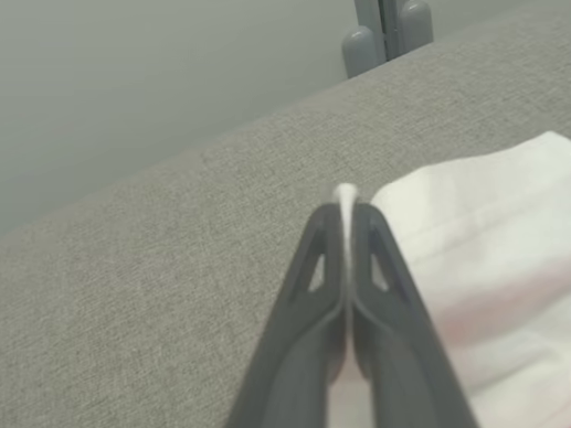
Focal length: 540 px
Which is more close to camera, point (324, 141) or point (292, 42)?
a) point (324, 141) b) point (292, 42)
a) point (324, 141)
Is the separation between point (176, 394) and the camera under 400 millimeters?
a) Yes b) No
a) Yes
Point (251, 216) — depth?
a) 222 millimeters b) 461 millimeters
a) 222 millimeters
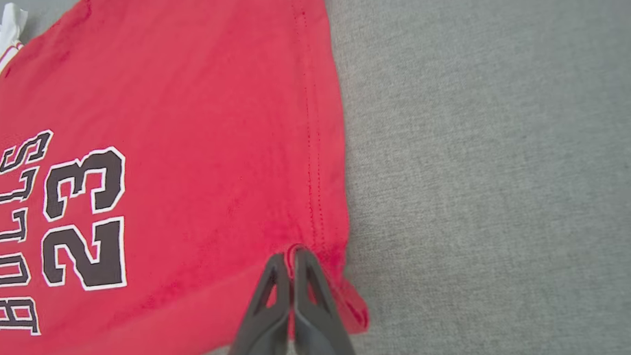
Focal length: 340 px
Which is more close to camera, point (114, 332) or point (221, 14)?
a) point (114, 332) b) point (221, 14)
a) point (114, 332)
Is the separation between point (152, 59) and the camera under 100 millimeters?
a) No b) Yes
a) No
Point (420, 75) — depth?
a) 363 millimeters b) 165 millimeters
b) 165 millimeters
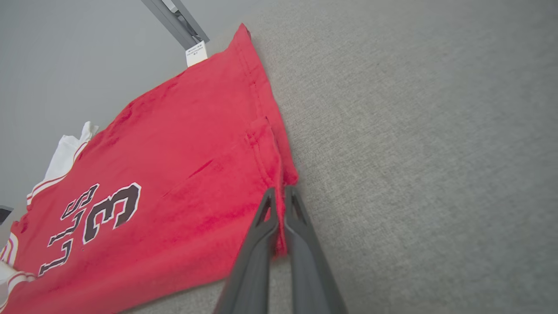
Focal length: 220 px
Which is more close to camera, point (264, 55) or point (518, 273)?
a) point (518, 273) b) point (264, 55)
a) point (518, 273)
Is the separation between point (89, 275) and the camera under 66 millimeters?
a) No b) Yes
a) No
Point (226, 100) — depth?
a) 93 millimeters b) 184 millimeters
b) 184 millimeters
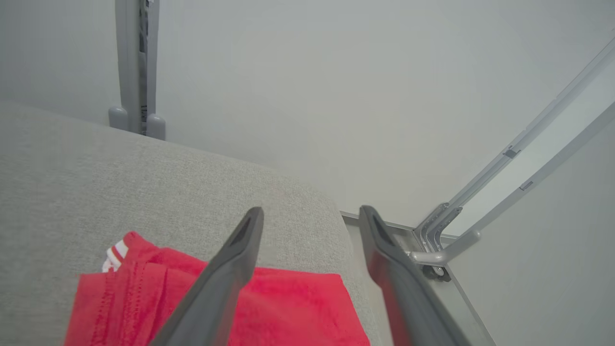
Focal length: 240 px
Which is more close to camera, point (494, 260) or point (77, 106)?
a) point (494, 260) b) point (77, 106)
b) point (77, 106)
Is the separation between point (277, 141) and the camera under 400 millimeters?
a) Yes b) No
b) No
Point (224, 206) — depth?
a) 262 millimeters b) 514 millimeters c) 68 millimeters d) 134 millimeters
a) 262 millimeters
